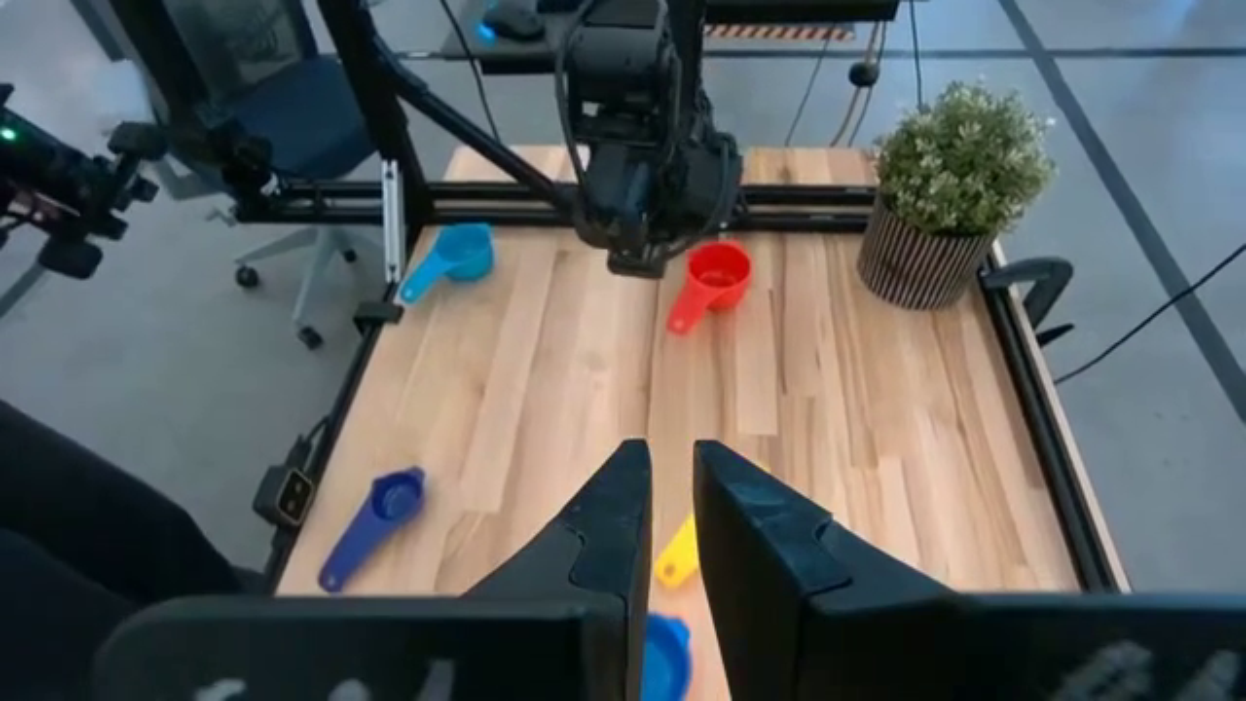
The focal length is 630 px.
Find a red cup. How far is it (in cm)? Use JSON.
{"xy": [721, 265], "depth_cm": 76.1}
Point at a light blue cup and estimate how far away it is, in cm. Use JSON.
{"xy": [460, 256], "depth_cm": 79.6}
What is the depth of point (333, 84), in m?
1.697
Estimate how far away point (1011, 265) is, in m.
0.731
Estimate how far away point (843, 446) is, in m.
0.640
